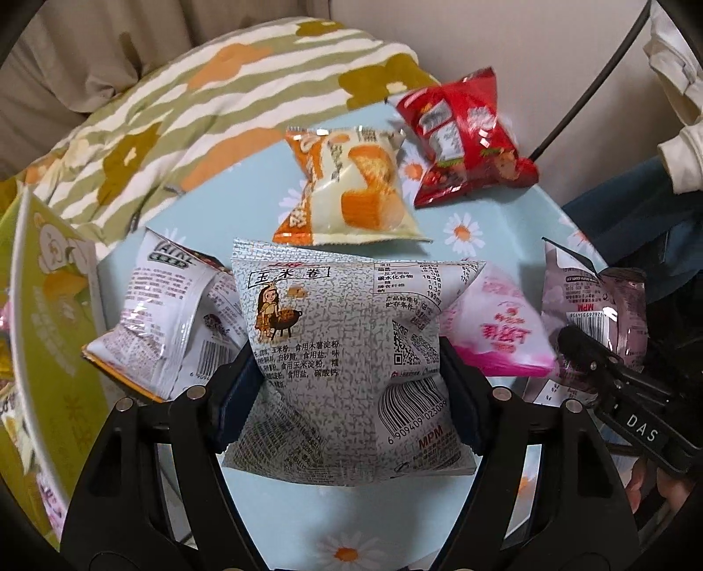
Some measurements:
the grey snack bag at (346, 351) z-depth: 8.7 cm
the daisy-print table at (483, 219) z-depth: 21.3 cm
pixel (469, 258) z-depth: 20.1 cm
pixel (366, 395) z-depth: 8.2 cm
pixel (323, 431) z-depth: 7.9 cm
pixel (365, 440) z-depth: 7.8 cm
